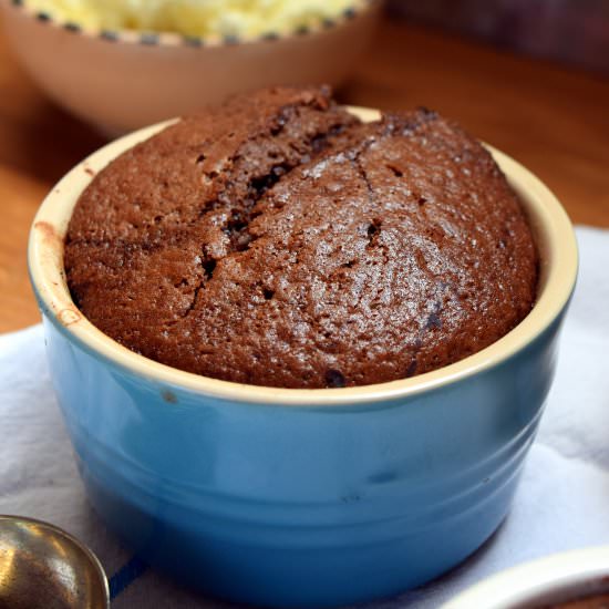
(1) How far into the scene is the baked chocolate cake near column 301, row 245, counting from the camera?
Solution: 24.3 cm
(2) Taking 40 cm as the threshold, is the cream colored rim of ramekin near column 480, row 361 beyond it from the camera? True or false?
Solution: false
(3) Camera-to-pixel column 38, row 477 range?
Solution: 27.0 cm
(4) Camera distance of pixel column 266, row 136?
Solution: 26.5 cm
